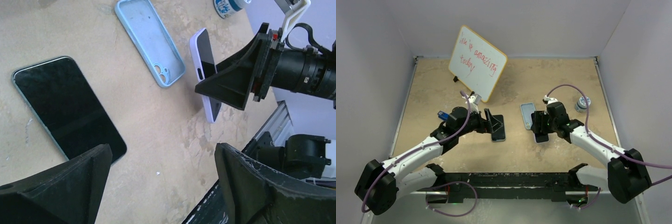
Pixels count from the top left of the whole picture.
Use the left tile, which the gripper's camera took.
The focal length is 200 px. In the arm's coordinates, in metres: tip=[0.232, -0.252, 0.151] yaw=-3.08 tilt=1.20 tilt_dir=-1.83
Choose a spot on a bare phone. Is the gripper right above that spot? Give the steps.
Bare phone: pixel (67, 105)
Spot straight below the gripper: (95, 154)
Error right in the image ≈ -0.043 m
Error up in the image ≈ 0.055 m
Image right, in the arm's axes = (cos(yaw), sin(yaw)) = (cos(-3.08), sin(-3.08)) = (-0.998, -0.062)
Image up, in the arm's axes = (-sin(yaw), cos(yaw)) = (0.062, -0.998)
Move = error right × image right + error up × image up = -0.043 × (-0.998, -0.062) + 0.055 × (0.062, -0.998) = (0.046, -0.052) m
Goal = tip + move = (0.232, -0.252) + (0.046, -0.052) = (0.278, -0.304) m
Distance to move = √(0.046² + (-0.052)²) = 0.069 m
Lined up (within 0.02 m)? 0.069 ≥ 0.02, so no
